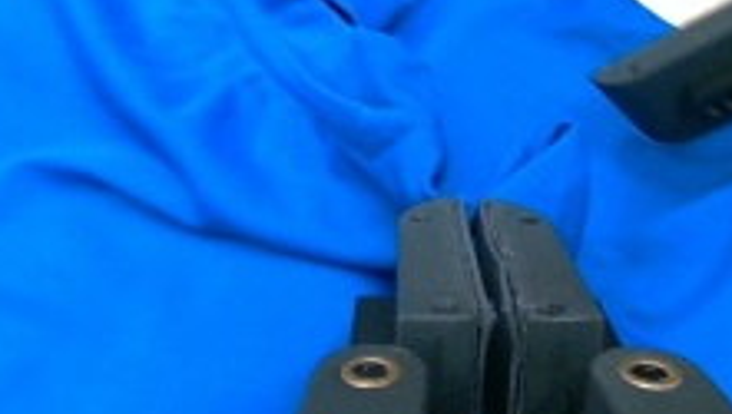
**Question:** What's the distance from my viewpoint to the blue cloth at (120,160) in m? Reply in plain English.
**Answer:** 0.179 m or so.

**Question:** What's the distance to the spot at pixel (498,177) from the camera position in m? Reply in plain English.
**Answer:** I'd estimate 0.165 m.

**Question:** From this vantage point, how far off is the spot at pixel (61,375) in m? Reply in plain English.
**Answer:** It's about 0.152 m away.

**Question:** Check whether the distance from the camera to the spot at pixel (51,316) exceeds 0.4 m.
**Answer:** no

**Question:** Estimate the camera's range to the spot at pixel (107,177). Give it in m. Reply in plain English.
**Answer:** 0.177 m, roughly.

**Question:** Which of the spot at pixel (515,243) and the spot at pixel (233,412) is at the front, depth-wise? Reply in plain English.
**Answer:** The nearer one is the spot at pixel (515,243).

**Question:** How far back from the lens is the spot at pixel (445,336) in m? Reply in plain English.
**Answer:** Close to 0.081 m.

